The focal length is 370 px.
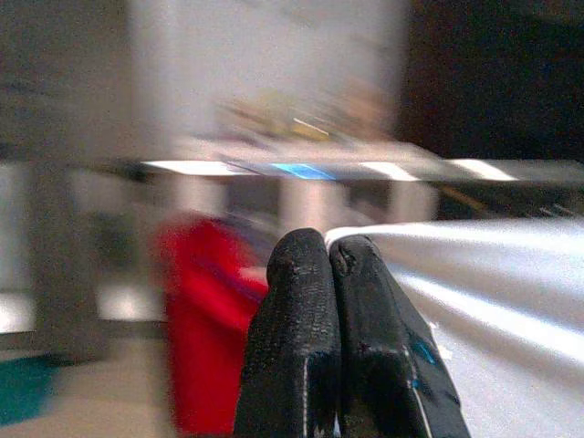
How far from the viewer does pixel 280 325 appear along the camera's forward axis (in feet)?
0.20

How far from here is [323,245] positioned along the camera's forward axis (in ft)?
0.28

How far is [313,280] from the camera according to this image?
2.79 inches

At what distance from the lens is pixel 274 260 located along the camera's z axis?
0.08 metres

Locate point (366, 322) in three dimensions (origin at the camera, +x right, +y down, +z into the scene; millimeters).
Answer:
(13, 17, 64)

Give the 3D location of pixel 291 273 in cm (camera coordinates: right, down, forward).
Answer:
(0.0, 1.0, 7.2)

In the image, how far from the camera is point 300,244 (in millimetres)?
83

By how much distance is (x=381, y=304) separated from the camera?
67 mm

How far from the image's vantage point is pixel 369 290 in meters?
0.07

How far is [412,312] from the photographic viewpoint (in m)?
0.07

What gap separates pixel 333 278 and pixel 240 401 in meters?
0.03

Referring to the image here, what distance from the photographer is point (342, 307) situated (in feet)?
0.23

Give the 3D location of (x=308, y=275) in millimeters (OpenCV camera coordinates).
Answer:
(3, 10, 72)
